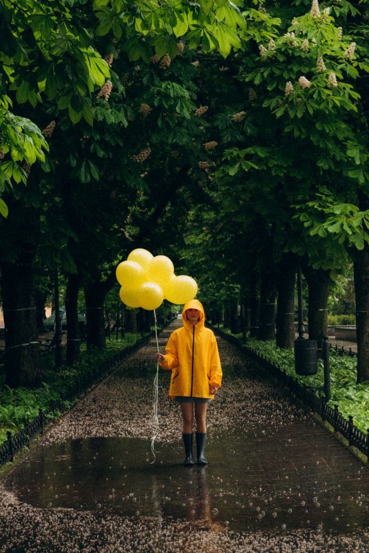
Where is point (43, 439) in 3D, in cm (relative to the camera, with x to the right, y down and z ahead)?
(-229, 265, 1215)

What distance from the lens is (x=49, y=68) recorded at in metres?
6.05

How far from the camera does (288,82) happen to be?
1258 cm

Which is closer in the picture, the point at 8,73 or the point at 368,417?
the point at 8,73

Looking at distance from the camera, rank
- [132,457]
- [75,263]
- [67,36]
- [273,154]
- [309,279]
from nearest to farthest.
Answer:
[67,36], [132,457], [273,154], [75,263], [309,279]

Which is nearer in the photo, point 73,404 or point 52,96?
point 52,96

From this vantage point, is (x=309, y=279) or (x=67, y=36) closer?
(x=67, y=36)

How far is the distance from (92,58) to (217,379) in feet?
15.7

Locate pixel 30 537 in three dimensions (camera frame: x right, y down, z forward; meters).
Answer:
(-1.40, 2.38, 6.76)

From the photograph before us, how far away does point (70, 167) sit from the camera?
49.2ft

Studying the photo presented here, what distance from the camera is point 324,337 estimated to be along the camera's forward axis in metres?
14.0

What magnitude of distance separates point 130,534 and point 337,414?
225 inches

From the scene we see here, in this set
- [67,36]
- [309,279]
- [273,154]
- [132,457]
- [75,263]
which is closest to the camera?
[67,36]

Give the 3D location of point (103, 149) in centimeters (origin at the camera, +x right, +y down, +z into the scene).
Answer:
(-148, -232, 1400)

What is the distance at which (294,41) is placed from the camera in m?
12.9

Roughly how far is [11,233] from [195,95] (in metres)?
4.63

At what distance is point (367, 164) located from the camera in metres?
14.0

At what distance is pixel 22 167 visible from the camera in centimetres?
1244

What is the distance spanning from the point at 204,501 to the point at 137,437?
14.9 ft

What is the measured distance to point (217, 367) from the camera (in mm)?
9905

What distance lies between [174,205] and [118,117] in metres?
11.3

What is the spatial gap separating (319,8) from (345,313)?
49923mm

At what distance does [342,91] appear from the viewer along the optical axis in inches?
496
